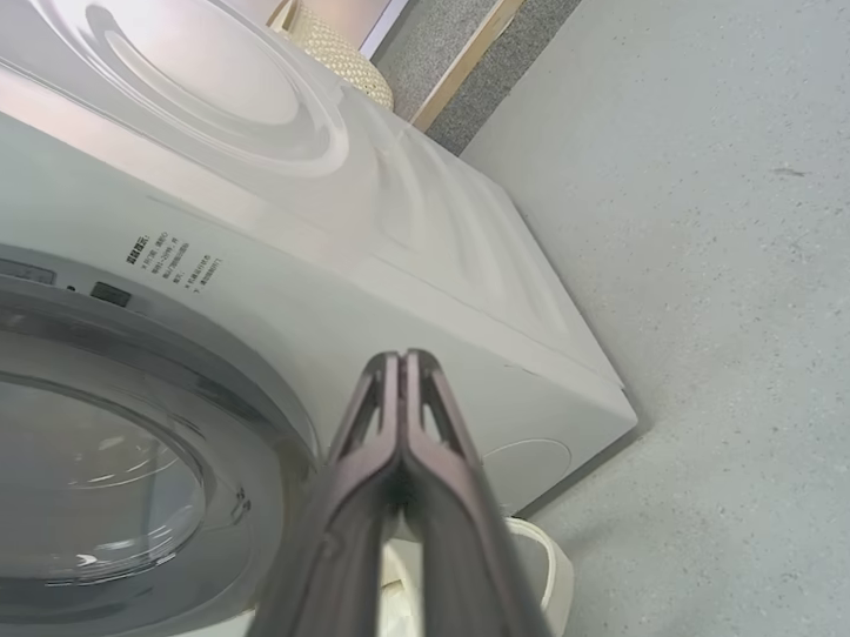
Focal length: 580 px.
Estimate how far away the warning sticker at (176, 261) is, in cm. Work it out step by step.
True size ≈ 4.3 cm
Edge pixels: (135, 241), (212, 278)
Size in pixels = sqrt((212 - 135)^2 + (278 - 241)^2) = 85 px
Depth = focal length * true size / size in pixels = 580 * 4.3 / 85 = 29.3 cm
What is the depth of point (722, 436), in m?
0.450
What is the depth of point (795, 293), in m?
0.449
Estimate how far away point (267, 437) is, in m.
0.365
